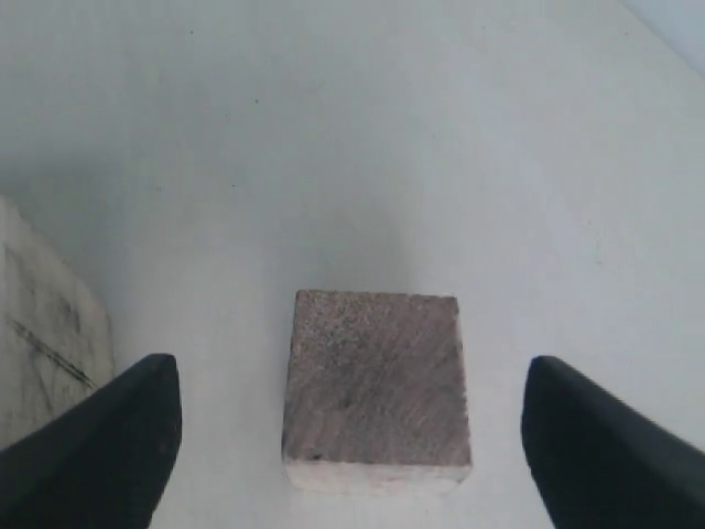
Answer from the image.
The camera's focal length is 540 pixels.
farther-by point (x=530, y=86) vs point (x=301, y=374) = 14cm
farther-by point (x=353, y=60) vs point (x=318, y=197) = 5cm
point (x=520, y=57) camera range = 30cm
